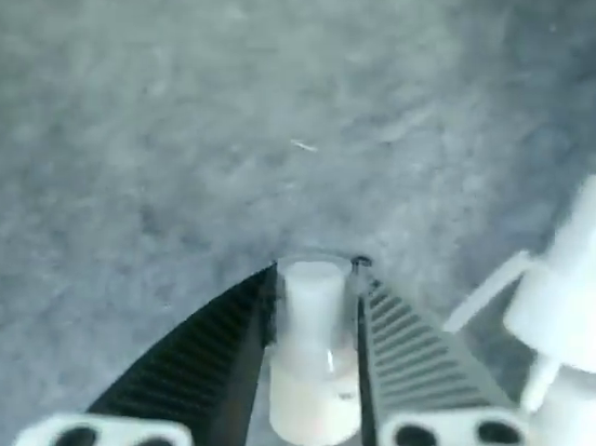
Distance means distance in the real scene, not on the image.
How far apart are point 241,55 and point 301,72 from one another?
13mm

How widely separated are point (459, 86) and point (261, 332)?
0.233ft

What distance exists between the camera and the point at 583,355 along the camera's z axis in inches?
4.46

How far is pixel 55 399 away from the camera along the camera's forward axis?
0.454 feet

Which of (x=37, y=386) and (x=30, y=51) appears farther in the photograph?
(x=37, y=386)

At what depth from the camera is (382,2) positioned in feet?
0.307

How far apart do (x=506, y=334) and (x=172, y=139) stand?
89 mm

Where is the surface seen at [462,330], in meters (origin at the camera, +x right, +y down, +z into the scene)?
(0.039, 0.025, 0.117)

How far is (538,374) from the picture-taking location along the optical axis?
0.386 ft

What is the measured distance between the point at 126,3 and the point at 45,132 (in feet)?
0.115

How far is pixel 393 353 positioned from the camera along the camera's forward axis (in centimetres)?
9.7

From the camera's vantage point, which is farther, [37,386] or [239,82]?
[37,386]

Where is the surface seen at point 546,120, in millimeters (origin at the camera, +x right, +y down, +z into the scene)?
(50, -21, 98)

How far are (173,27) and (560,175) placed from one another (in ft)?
0.280

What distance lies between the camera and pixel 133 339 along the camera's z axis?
0.420 ft

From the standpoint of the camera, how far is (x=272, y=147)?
0.348 ft

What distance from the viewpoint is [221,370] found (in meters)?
0.097

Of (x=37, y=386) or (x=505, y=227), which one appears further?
(x=37, y=386)

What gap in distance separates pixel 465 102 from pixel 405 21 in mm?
20

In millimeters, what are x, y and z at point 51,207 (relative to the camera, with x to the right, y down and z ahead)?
(-59, -4, 117)

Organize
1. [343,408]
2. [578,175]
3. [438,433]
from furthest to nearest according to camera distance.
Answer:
1. [343,408]
2. [578,175]
3. [438,433]

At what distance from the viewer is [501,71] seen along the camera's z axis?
0.095m

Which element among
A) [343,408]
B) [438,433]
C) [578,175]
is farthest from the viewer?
[343,408]
